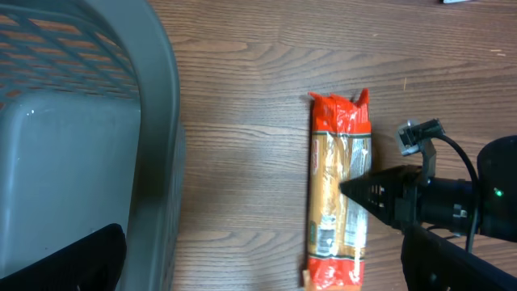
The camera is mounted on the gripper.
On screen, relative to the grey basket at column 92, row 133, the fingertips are lower.
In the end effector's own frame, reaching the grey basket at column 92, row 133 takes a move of 231 mm to the left, 71 mm down and 259 mm forward.
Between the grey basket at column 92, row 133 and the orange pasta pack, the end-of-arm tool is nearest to the orange pasta pack.
